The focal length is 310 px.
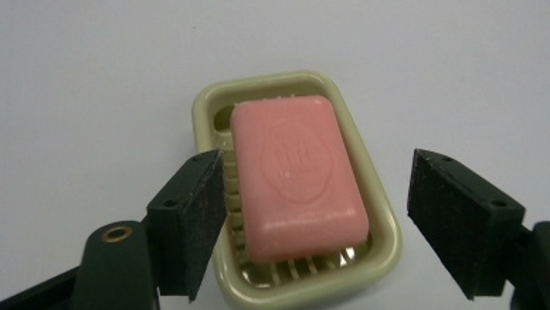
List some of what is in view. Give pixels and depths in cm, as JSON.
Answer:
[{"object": "pale green soap dish", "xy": [380, 220], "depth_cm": 14.2}]

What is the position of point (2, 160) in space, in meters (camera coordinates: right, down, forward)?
(-0.159, 0.003, 0.184)

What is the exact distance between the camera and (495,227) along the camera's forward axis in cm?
6.6

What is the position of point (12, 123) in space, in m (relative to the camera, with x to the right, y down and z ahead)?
(-0.164, -0.020, 0.196)

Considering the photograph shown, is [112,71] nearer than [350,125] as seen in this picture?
No

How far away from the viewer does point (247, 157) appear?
141 mm

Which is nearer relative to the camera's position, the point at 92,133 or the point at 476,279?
the point at 476,279

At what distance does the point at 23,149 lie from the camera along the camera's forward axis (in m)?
0.188

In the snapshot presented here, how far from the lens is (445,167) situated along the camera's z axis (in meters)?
0.085

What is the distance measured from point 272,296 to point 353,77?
6.48 inches

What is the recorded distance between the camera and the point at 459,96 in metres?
0.220

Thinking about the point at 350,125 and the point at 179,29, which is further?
the point at 179,29

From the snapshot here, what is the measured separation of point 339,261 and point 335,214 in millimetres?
24

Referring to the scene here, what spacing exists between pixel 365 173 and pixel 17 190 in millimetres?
190

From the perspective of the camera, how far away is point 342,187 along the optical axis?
134 mm

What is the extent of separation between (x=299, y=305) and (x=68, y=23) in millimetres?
263

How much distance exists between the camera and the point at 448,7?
271 mm

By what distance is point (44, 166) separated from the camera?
18.3cm
